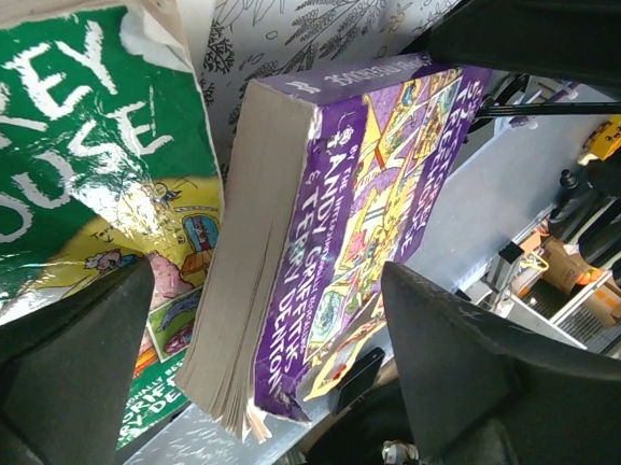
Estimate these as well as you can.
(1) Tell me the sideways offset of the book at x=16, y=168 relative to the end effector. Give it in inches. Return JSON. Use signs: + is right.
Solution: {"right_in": -2.1}
